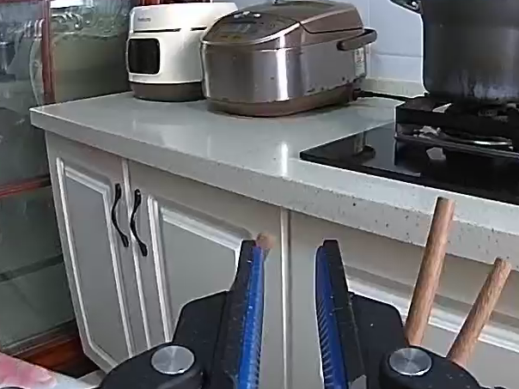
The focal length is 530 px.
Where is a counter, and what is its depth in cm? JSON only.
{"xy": [247, 154], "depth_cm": 75.0}
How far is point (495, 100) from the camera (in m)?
0.693
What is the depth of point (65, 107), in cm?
117.1
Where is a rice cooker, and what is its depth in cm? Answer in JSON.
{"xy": [286, 59], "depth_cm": 96.2}
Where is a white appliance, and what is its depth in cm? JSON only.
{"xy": [166, 51], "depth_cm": 114.7}
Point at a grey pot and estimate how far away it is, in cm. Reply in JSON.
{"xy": [484, 42], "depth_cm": 68.4}
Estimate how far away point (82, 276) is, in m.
1.182
